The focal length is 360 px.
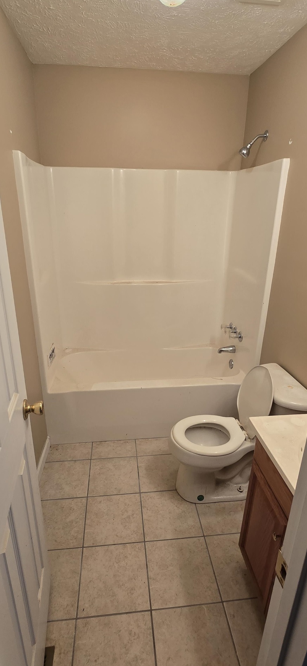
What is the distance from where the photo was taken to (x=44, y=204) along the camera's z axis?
98.6 inches

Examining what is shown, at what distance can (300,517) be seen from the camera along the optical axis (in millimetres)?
613

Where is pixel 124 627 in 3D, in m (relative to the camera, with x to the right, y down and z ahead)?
(-0.11, 1.16, 1.40)

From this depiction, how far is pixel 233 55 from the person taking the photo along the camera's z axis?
2.13 metres

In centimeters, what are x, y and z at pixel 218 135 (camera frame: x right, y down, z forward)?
(48, -144, 261)

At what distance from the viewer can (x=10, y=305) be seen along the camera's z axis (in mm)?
1005

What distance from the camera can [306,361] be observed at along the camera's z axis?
182 cm

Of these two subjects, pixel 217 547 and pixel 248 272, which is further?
pixel 248 272

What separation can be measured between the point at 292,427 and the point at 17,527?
3.25ft

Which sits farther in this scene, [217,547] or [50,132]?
[50,132]

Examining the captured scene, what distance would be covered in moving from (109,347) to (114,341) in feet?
0.21

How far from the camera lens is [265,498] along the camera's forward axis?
1305 mm

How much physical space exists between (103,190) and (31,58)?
0.87 meters

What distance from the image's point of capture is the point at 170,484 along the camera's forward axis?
211 centimetres

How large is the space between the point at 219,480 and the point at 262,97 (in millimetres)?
2392

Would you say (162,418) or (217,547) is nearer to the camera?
(217,547)

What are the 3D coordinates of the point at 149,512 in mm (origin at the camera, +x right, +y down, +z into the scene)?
(-21, 967, 1916)

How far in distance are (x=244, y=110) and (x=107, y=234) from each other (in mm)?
1323

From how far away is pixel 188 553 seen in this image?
1.69 meters

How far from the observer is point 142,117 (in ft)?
8.20

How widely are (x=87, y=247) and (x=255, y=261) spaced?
1270 mm

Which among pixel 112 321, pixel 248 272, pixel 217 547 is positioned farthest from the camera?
pixel 112 321

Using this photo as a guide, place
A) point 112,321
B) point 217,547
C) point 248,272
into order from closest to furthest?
point 217,547 < point 248,272 < point 112,321
